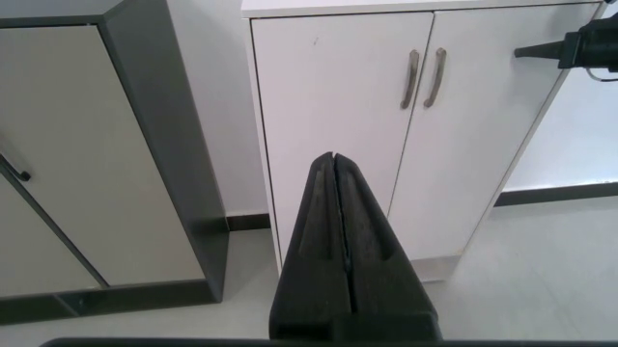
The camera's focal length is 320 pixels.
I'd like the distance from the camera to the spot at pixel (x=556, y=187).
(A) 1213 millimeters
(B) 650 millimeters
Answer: (A) 1213 millimeters
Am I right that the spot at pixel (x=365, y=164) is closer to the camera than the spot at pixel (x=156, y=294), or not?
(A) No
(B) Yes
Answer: (B) Yes
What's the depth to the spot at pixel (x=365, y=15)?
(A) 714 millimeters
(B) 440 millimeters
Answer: (B) 440 millimeters
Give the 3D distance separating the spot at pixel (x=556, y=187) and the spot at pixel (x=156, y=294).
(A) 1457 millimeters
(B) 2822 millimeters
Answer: (A) 1457 millimeters
